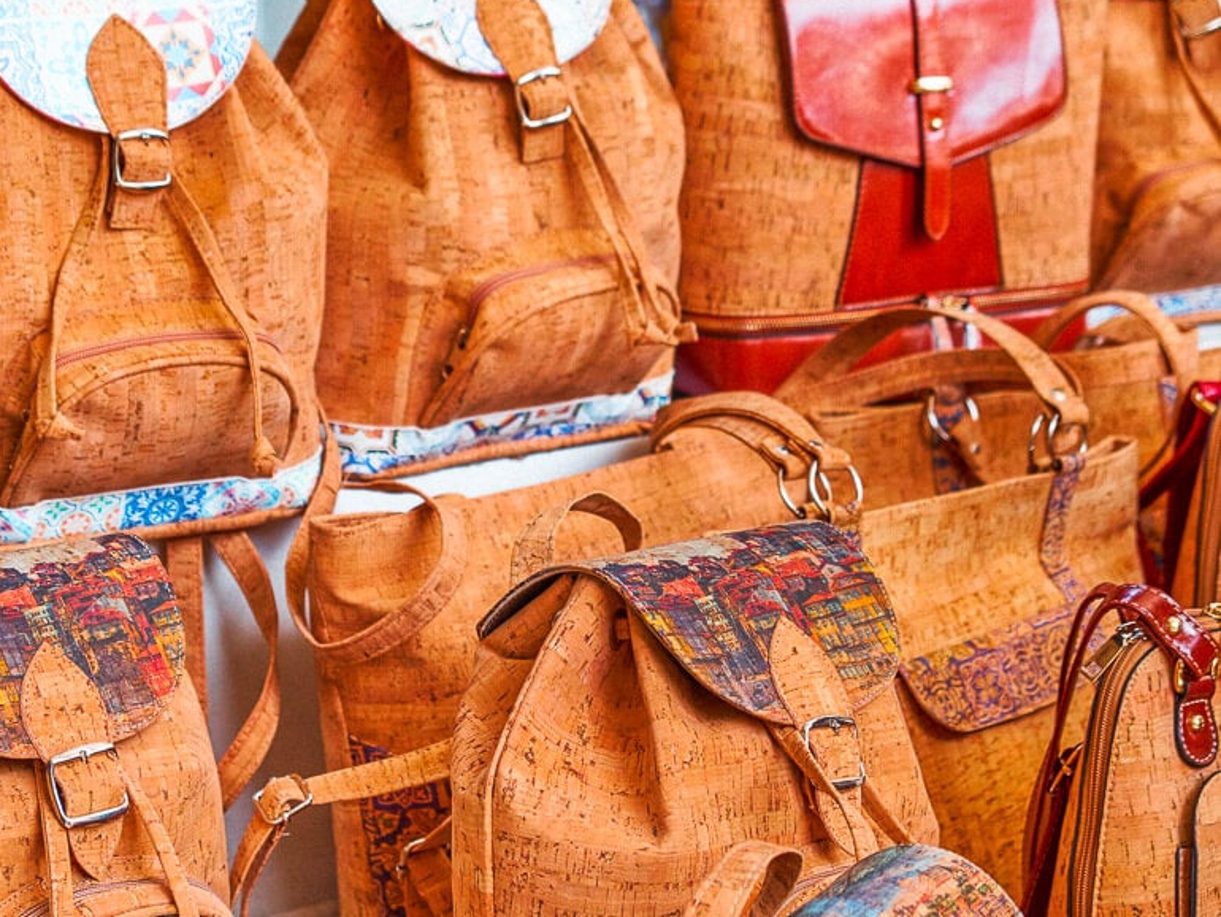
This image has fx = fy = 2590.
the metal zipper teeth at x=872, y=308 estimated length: 0.3 m
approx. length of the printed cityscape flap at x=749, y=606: 0.2 m
